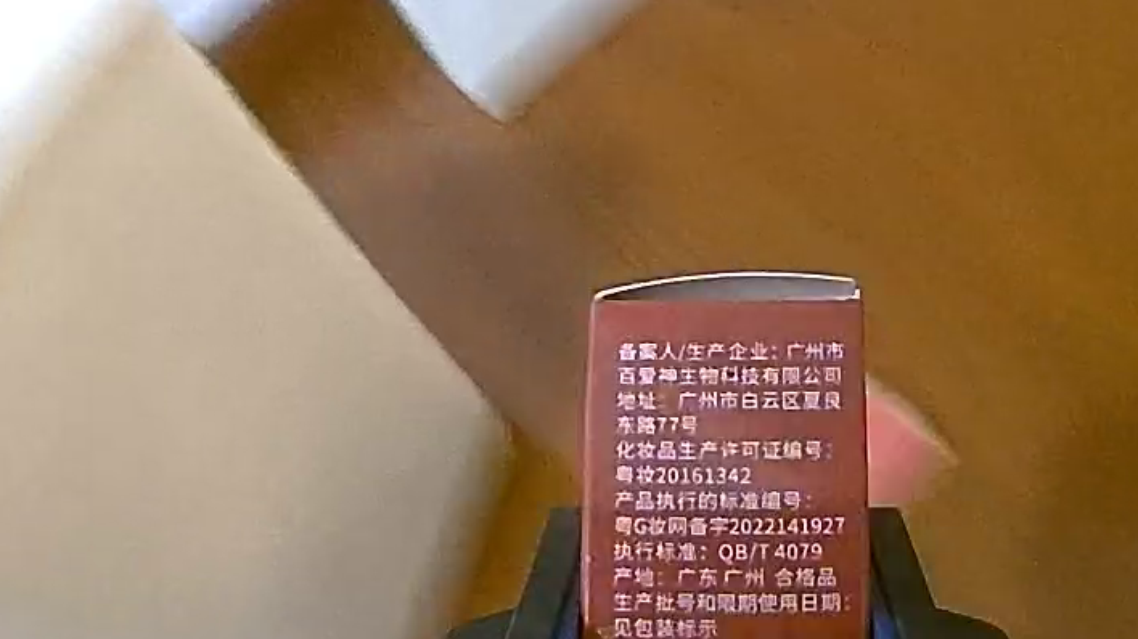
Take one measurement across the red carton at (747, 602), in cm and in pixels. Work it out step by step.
Physical size ≈ 3.0 cm
Opposite edges: (582, 602), (870, 602)
Size in pixels = 870 − 582 = 288 px
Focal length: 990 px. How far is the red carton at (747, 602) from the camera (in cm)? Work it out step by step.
Depth = focal length × physical size ÷ size in pixels = 990 × 3.0 ÷ 288 = 10.3 cm
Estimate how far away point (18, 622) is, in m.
0.226
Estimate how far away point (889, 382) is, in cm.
40.0
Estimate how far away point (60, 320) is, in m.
0.253
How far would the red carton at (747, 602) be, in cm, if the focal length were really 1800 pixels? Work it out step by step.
Depth = focal length × physical size ÷ size in pixels = 1800 × 3.0 ÷ 288 = 18.8 cm
